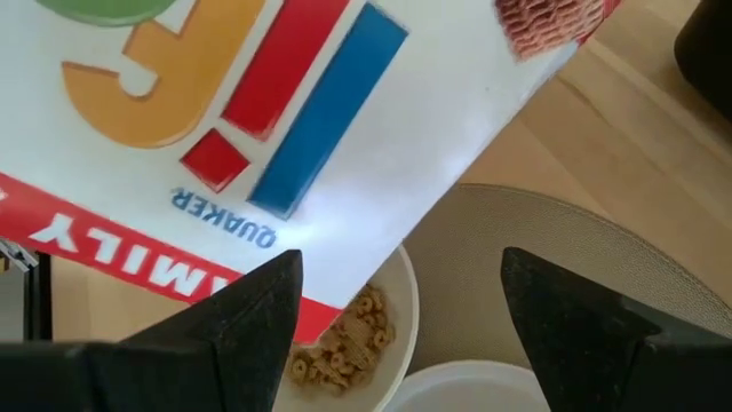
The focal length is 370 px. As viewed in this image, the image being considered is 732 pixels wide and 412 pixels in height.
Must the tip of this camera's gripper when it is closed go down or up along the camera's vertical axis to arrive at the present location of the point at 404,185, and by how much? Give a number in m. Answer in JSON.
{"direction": "up", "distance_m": 0.026}

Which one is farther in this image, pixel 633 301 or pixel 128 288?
pixel 128 288

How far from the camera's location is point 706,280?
0.731 feet

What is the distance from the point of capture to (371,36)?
0.113m

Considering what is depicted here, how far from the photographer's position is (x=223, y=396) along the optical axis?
0.060 metres

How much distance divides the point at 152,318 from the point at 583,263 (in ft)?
1.183

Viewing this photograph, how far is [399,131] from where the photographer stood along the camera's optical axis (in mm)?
127

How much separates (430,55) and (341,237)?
0.232 ft

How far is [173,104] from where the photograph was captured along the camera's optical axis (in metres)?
0.113

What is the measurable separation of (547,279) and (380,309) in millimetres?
165

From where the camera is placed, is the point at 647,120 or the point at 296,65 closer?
the point at 296,65

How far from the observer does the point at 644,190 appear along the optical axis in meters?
0.254

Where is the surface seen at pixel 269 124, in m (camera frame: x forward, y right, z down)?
(0.119, -0.030, -0.027)

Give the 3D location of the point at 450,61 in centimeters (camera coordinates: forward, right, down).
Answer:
(11.9, 2.8, -4.7)

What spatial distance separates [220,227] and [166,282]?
0.030 m

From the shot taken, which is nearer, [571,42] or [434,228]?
[571,42]

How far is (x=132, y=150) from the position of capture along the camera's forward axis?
0.380ft

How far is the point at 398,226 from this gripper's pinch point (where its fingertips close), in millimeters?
36

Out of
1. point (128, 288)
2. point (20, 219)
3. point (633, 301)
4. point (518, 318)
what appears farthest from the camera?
point (128, 288)

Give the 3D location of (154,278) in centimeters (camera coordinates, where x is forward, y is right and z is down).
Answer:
(13.4, -7.6, 2.6)

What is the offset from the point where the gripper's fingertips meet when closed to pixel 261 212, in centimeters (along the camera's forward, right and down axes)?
(2.2, -4.7, -1.7)

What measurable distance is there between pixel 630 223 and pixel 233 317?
0.273 m

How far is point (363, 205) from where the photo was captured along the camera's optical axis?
137 millimetres

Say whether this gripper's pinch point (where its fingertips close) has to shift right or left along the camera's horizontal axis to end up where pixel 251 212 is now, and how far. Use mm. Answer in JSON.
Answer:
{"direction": "left", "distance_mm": 50}

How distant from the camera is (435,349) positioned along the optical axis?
0.253m

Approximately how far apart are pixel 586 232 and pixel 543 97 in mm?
120

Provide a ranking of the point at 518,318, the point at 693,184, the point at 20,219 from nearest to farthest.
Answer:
the point at 518,318, the point at 20,219, the point at 693,184
